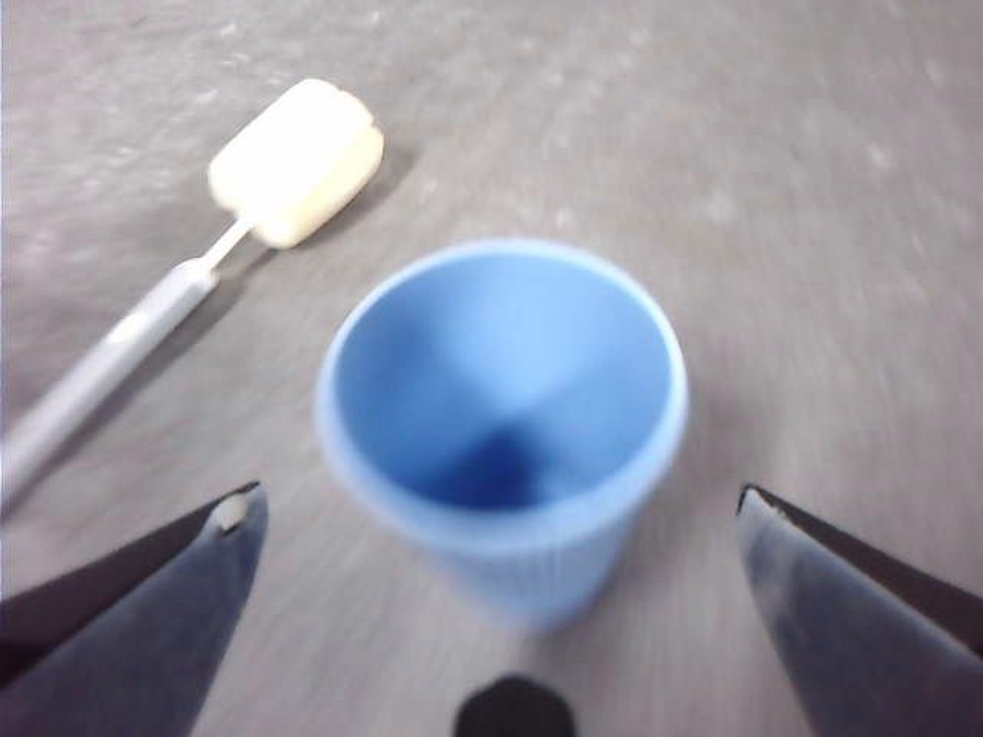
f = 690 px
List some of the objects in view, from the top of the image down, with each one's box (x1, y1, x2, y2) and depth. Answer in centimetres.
white sponge brush: [207, 78, 384, 249], 31.1 cm
blue plastic cup: [315, 238, 688, 626], 21.7 cm

